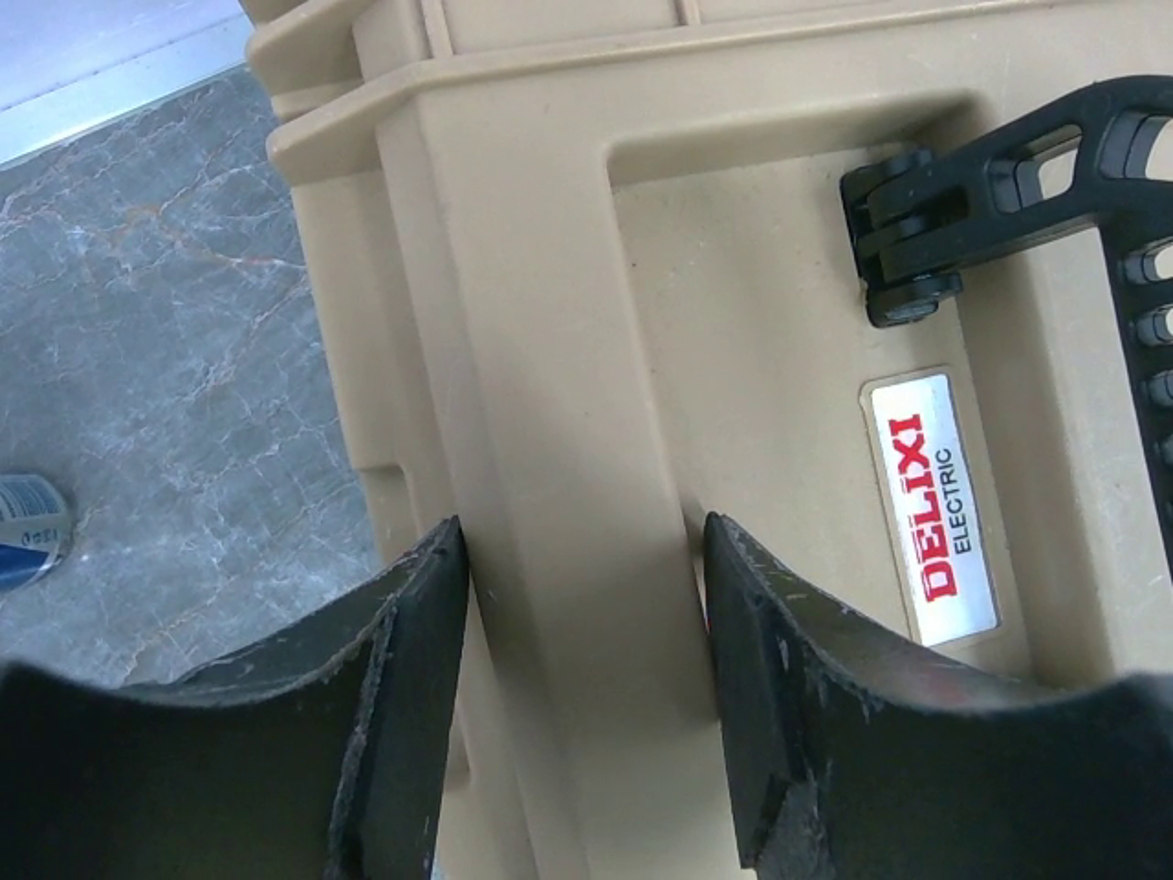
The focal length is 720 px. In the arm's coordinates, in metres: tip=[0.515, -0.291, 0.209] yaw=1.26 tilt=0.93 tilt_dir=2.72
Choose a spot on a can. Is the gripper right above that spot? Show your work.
Can: at (33, 512)
Where the gripper would land: (587, 536)
Error right in the picture ≈ -0.201 m
Error up in the picture ≈ 0.000 m
Picture right, in the arm's axes = (cos(yaw), sin(yaw)) = (cos(1.26), sin(1.26)) = (0.306, 0.952)
Picture up, in the arm's axes = (-sin(yaw), cos(yaw)) = (-0.952, 0.306)
Move = error right · picture right + error up · picture up = -0.201 · (0.306, 0.952) + 0.000 · (-0.952, 0.306) = (-0.062, -0.191) m
Target = tip + move = (0.515, -0.291) + (-0.062, -0.191) = (0.453, -0.482) m
Distance to move = √((-0.062)² + (-0.191)²) = 0.201 m
Lined up (within 0.02 m)? 0.201 ≥ 0.02, so no
